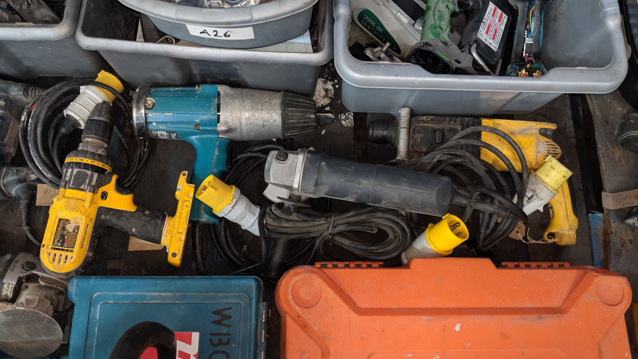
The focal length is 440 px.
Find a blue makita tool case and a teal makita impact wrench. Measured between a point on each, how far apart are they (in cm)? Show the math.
Blue makita tool case: pixel (171, 307), depth ≈ 66.1 cm
Teal makita impact wrench: pixel (221, 123), depth ≈ 75.6 cm
Offset in the image plane ≈ 29.5 cm
Depth offset = 75.6 - 66.1 = 9.5 cm
Straight-line distance = √(offset in the image plane² + depth offset²) = √(29.5² + 9.5²) = 31.0 cm
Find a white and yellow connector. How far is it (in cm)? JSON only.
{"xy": [438, 239], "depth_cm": 65.0}
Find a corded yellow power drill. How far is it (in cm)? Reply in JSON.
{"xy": [517, 130], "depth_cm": 76.0}
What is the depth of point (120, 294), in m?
0.67
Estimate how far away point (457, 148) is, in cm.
72.3
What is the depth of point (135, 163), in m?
0.80
